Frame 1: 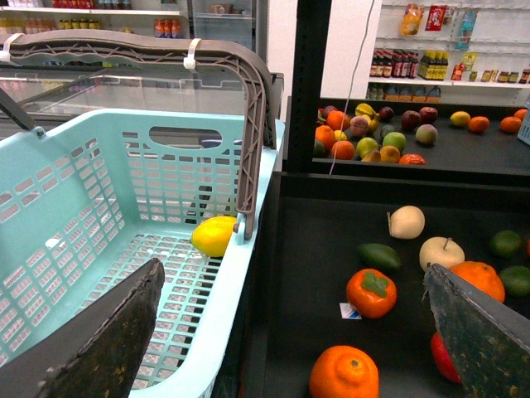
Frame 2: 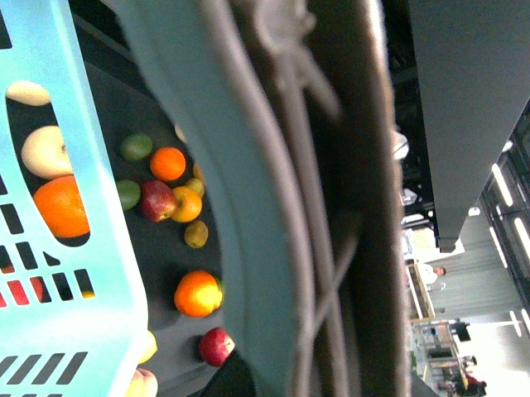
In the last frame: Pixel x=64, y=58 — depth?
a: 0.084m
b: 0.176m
b
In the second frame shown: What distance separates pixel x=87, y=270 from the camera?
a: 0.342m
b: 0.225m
b
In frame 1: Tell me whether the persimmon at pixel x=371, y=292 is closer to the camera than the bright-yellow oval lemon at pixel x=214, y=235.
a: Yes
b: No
b
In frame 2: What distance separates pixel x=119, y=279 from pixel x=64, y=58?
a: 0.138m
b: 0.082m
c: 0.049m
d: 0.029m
a
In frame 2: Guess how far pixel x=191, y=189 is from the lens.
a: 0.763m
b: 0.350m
a
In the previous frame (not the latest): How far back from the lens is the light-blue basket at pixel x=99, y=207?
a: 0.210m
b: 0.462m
b
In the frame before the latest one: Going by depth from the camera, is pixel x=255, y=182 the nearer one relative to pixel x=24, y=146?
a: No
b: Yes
b
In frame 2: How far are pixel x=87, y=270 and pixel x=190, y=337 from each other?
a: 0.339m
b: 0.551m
b
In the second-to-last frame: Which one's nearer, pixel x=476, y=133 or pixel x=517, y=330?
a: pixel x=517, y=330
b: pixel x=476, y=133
a
